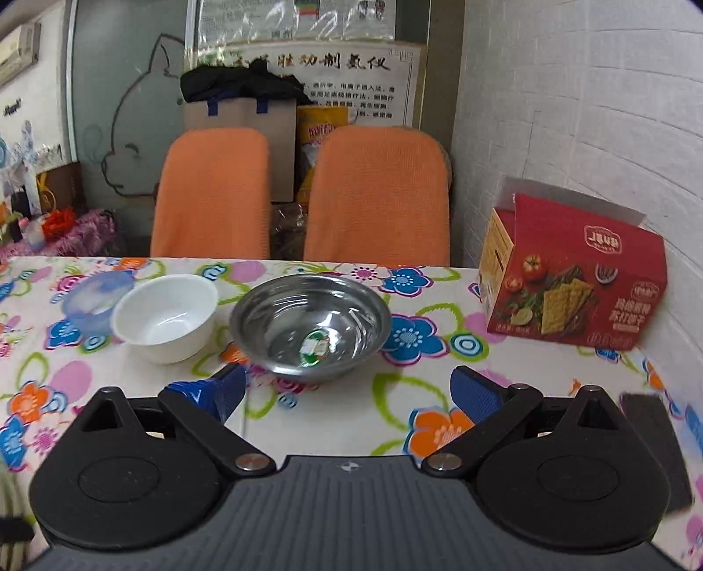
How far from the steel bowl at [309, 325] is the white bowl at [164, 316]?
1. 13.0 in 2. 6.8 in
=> 2. 6.8 in
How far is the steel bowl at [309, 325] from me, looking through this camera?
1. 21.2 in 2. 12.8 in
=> 2. 12.8 in
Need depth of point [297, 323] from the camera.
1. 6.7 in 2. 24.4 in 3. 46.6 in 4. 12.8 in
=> 4. 12.8 in
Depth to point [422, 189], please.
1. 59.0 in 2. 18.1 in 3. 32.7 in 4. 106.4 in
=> 3. 32.7 in
